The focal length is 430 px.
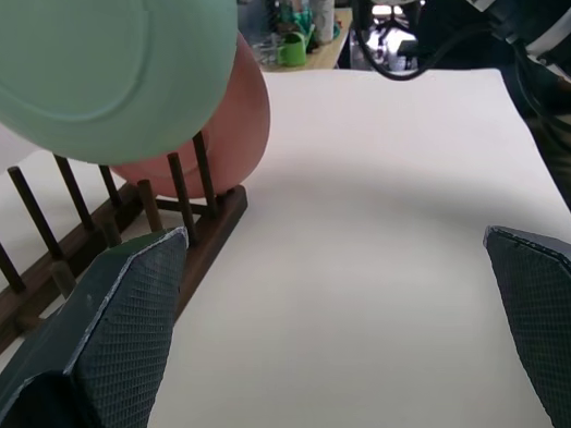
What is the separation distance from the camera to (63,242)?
34.8 cm

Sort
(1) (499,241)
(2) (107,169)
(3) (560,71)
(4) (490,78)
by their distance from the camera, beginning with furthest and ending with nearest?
1. (4) (490,78)
2. (2) (107,169)
3. (3) (560,71)
4. (1) (499,241)

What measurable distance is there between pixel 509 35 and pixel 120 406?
341 mm

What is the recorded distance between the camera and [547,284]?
0.250ft

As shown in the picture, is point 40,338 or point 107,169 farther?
point 107,169

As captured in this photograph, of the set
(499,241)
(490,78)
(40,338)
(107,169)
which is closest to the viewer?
(40,338)

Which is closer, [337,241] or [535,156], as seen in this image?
[337,241]

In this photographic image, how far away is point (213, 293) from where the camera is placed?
314mm

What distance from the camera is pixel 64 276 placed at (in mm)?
294

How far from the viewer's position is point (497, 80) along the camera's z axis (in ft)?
1.994

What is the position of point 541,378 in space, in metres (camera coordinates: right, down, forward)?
(0.048, 0.031, 0.079)

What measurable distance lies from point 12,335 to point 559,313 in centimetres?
32.0

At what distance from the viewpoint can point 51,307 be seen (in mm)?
311

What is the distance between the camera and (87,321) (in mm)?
63

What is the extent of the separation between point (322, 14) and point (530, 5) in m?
0.977

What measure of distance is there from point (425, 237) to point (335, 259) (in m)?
0.076

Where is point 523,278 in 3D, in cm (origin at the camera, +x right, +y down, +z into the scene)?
(4.8, 1.3, 8.6)

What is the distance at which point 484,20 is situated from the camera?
1.014 ft

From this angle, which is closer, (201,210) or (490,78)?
(201,210)

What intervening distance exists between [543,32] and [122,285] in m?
0.327

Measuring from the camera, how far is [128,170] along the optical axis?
0.358 m

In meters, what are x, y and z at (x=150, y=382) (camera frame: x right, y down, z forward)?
(-0.024, 0.030, 0.078)

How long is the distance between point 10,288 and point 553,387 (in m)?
0.337
